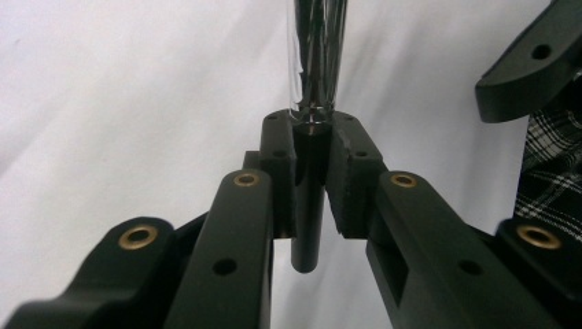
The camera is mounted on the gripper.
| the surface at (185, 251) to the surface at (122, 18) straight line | 0.21 meters. |
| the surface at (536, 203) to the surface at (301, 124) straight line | 0.20 meters. |
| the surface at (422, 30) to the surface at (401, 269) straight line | 0.21 meters. |
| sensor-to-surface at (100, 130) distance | 0.18 meters. |
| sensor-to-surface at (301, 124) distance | 0.10 meters. |
